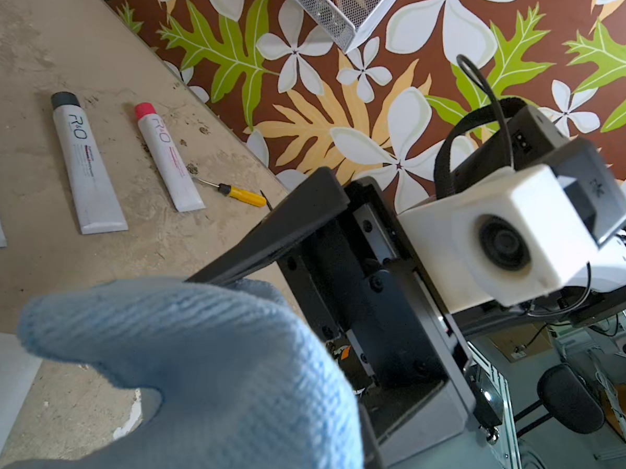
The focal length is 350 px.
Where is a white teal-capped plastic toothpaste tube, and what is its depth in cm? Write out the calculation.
Position in the image: (98, 208)
Opposite edges: (71, 93), (104, 232)
Span in the image = sqrt((104 - 71)^2 + (232 - 93)^2) = 143 px
True span ≈ 16.9 cm
Depth = focal length * true span / span in the image = 350 * 16.9 / 143 = 41.4 cm
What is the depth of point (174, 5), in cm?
64.7
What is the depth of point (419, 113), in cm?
63.0
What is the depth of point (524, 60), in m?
0.542
